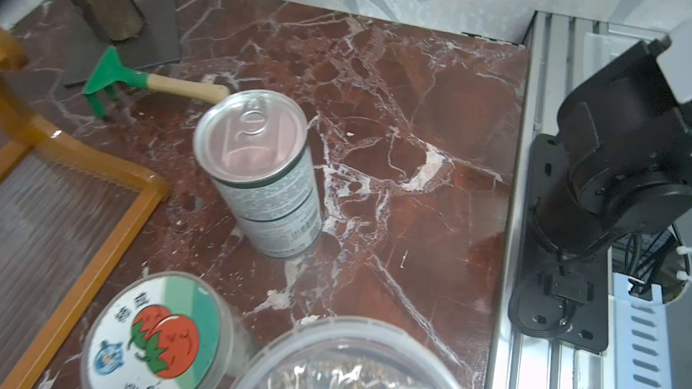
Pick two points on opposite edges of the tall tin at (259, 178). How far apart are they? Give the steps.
Physical size: about 6.6 cm
Opposite edges: (225, 200), (308, 147)
Size in pixels = sqrt((308 - 225)^2 + (200 - 147)^2) = 98 px
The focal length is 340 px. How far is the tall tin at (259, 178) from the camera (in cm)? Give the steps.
Depth = focal length * physical size / size in pixels = 340 * 6.6 / 98 = 22.9 cm
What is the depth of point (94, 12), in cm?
41.5
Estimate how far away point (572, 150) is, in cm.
21.9
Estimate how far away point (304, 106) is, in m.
0.403
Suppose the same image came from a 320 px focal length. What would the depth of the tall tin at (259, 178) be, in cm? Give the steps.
Depth = focal length * physical size / size in pixels = 320 * 6.6 / 98 = 21.6 cm
